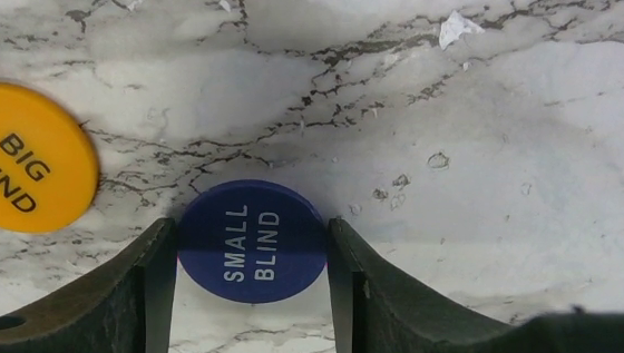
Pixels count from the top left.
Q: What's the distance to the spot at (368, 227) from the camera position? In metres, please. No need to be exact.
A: The camera is 0.15 metres from the spot at (368, 227).
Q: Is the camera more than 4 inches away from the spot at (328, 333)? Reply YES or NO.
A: YES
